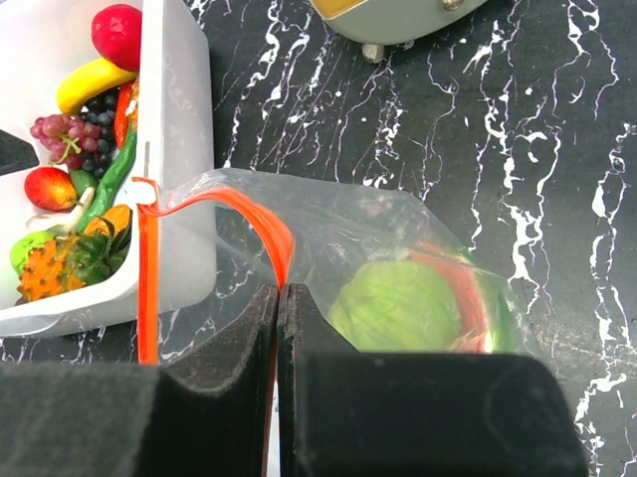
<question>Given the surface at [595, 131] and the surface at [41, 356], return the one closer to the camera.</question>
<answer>surface at [595, 131]</answer>
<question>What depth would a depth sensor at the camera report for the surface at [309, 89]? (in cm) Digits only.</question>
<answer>49.2</answer>
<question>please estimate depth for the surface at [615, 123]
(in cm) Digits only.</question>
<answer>36.4</answer>
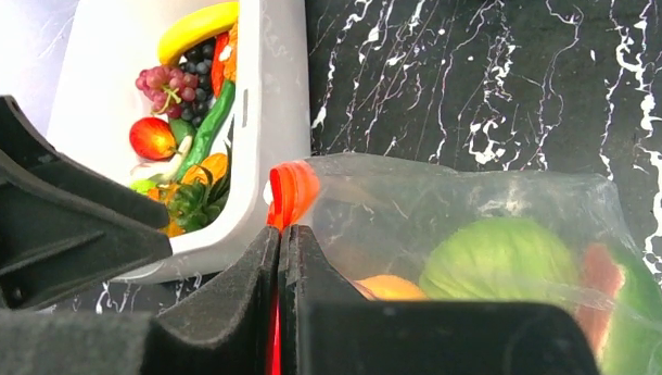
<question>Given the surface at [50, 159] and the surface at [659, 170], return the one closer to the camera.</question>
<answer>surface at [50, 159]</answer>
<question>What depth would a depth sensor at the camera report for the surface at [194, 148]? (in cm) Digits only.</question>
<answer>58.5</answer>
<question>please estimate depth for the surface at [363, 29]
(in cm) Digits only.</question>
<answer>53.5</answer>
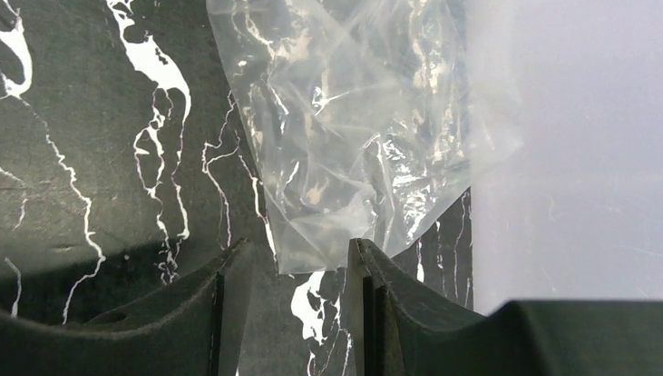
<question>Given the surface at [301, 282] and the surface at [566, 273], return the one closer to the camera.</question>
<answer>surface at [301, 282]</answer>
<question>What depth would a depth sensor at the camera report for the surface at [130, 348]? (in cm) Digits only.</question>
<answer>5.5</answer>
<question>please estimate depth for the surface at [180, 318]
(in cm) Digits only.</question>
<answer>7.5</answer>
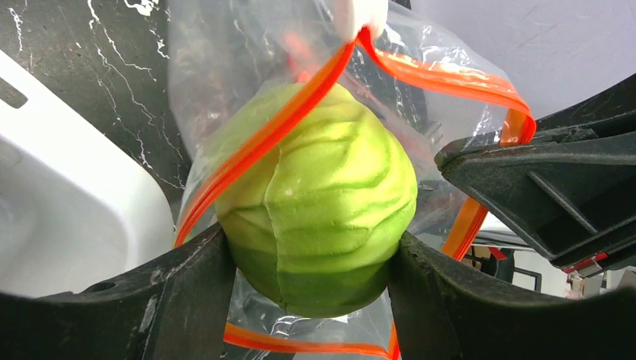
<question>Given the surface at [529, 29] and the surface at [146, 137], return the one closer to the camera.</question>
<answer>surface at [146, 137]</answer>
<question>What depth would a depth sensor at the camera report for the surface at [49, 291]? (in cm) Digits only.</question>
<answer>17.7</answer>
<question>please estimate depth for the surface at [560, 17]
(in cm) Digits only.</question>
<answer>55.7</answer>
